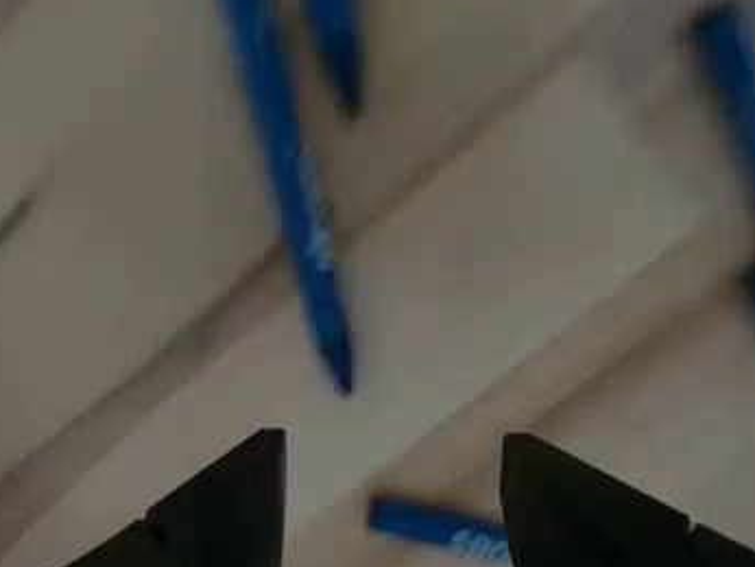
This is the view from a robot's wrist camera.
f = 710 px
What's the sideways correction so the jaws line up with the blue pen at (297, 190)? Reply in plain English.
Something like 1.8 centimetres left.
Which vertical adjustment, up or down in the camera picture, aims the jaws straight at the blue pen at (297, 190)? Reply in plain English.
The gripper should go up.
